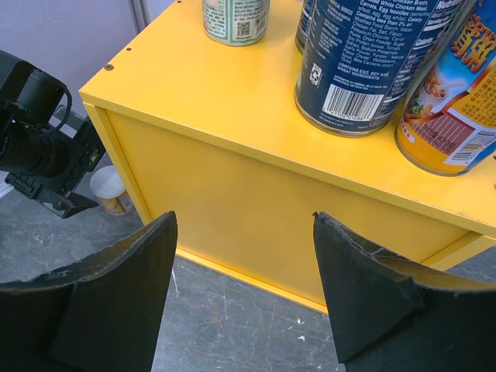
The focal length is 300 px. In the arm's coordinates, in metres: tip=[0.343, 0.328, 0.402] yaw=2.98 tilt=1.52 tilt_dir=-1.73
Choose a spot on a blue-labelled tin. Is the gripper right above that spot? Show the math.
Blue-labelled tin: pixel (367, 46)
Going straight down, the gripper lands at: (230, 345)
Offset right in the picture ≈ 0.070 m
Offset up in the picture ≈ 0.098 m
Picture right, in the arm's axes = (cos(yaw), sin(yaw)) = (cos(2.98), sin(2.98)) = (-0.987, 0.161)
Picture up, in the arm's axes = (-sin(yaw), cos(yaw)) = (-0.161, -0.987)
Move = offset right * picture right + offset up * picture up = 0.070 * (-0.987, 0.161) + 0.098 * (-0.161, -0.987) = (-0.085, -0.085) m
New position = tip + move = (0.343, 0.328) + (-0.085, -0.085) = (0.258, 0.243) m
Distance to move = sqrt((-0.085)^2 + (-0.085)^2) = 0.120 m
Lined up (within 0.02 m)? 0.120 >= 0.02, so no
